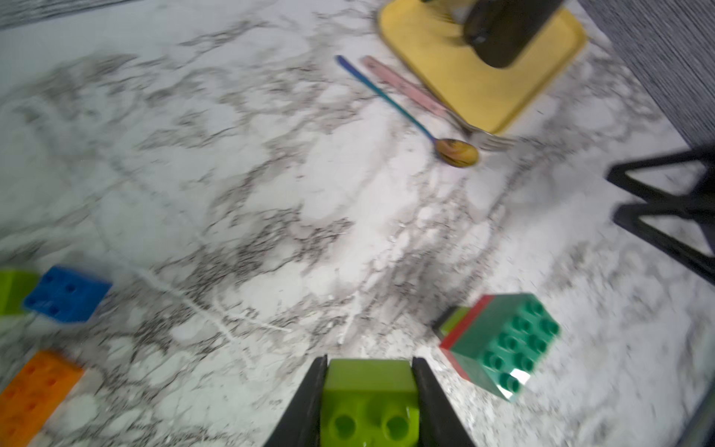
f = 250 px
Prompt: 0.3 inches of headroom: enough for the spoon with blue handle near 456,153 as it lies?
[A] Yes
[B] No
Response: B

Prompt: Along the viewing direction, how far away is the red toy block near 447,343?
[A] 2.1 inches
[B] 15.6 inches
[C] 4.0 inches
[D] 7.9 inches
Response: D

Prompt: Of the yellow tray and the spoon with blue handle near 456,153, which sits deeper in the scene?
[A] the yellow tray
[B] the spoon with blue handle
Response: A

